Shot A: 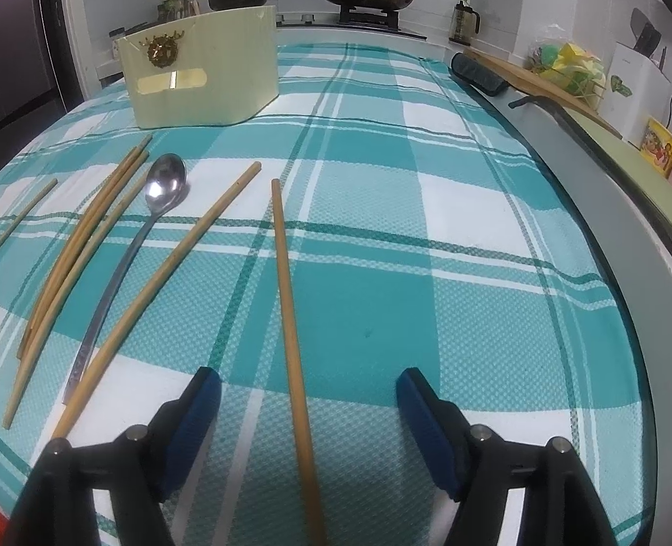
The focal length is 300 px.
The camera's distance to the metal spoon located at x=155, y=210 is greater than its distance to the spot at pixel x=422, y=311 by 3.5 cm.
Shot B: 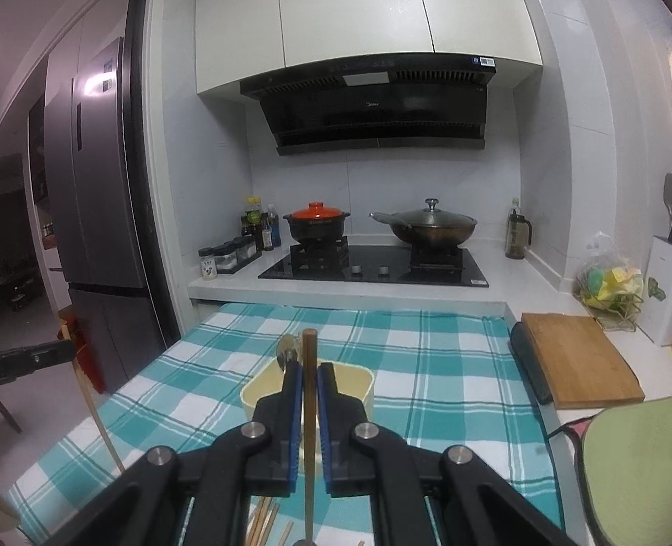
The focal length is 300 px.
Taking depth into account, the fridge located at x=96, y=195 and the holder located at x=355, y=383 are 120.9 cm apart.
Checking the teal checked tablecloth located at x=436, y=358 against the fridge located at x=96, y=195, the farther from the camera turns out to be the fridge.
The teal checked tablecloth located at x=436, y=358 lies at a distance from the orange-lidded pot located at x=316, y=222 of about 63.2 cm.
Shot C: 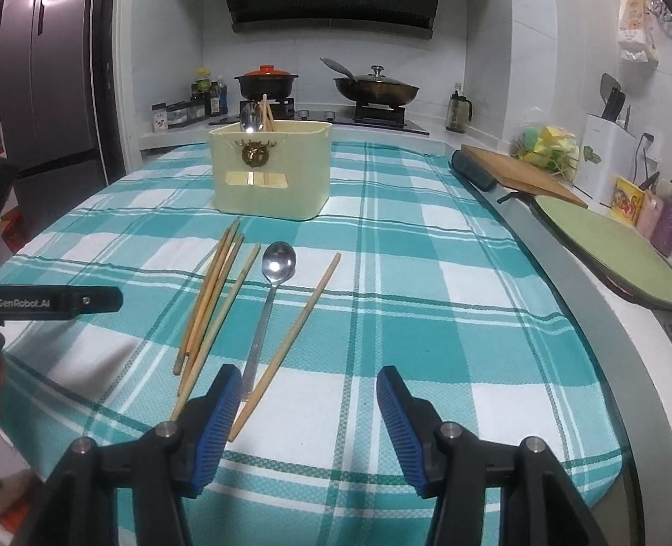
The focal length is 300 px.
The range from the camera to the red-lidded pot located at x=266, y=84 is 94.3 cm.
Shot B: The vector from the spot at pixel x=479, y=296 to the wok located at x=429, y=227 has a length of 26.1 cm.
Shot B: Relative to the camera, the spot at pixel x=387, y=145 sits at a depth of 119.1 cm.
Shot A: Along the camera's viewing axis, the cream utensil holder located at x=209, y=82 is 22.9 cm out.
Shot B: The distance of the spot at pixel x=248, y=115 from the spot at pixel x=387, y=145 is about 68.7 cm.
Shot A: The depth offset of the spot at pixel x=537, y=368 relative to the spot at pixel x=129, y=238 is -3.9 cm.
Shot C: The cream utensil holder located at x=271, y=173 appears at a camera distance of 37.8 cm.
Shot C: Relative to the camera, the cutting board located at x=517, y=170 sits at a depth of 53.1 cm.
